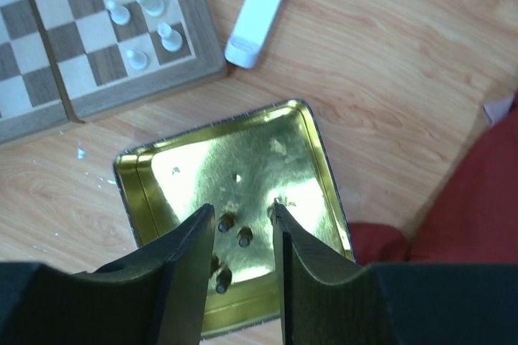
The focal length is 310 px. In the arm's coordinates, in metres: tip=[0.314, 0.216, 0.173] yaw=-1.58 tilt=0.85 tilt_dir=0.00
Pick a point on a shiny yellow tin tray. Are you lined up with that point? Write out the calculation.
Shiny yellow tin tray: at (191, 158)
Spot straight below the gripper: (251, 188)
Gap right in the image: about -0.058 m
Gap up in the image: about 0.029 m
Image right, in the arm's axes = (cos(yaw), sin(yaw)) = (cos(-1.58), sin(-1.58)) = (-0.009, -1.000)
Image up, in the arm's axes = (-sin(yaw), cos(yaw)) = (1.000, -0.009)
Move = gap right * image right + gap up * image up = -0.058 * (-0.009, -1.000) + 0.029 * (1.000, -0.009) = (0.030, 0.058) m
Target = tip + move = (0.314, 0.216) + (0.030, 0.058) = (0.344, 0.274) m
Length of the move = sqrt(0.030^2 + 0.058^2) = 0.065 m
Lined up (within 0.02 m)? 0.065 >= 0.02, so no
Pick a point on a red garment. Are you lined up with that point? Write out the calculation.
Red garment: at (514, 201)
Spot straight below the gripper: (251, 188)
Gap right in the image: about 0.216 m
Gap up in the image: about -0.007 m
Image right, in the arm's axes = (cos(yaw), sin(yaw)) = (cos(-1.58), sin(-1.58)) = (-0.009, -1.000)
Image up, in the arm's axes = (-sin(yaw), cos(yaw)) = (1.000, -0.009)
Move = gap right * image right + gap up * image up = 0.216 * (-0.009, -1.000) + (-0.007) * (1.000, -0.009) = (-0.009, -0.216) m
Target = tip + move = (0.314, 0.216) + (-0.009, -0.216) = (0.305, 0.000) m
Length of the move = sqrt((-0.009)^2 + (-0.216)^2) = 0.216 m
Lined up (within 0.02 m)? 0.216 >= 0.02, so no
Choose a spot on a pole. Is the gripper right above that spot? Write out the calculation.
Pole: at (252, 29)
Spot straight below the gripper: (251, 188)
Gap right in the image: about 0.002 m
Gap up in the image: about 0.145 m
Image right, in the arm's axes = (cos(yaw), sin(yaw)) = (cos(-1.58), sin(-1.58)) = (-0.009, -1.000)
Image up, in the arm's axes = (-sin(yaw), cos(yaw)) = (1.000, -0.009)
Move = gap right * image right + gap up * image up = 0.002 * (-0.009, -1.000) + 0.145 * (1.000, -0.009) = (0.145, -0.003) m
Target = tip + move = (0.314, 0.216) + (0.145, -0.003) = (0.459, 0.213) m
Length of the move = sqrt(0.145^2 + (-0.003)^2) = 0.145 m
Lined up (within 0.02 m)? 0.145 >= 0.02, so no
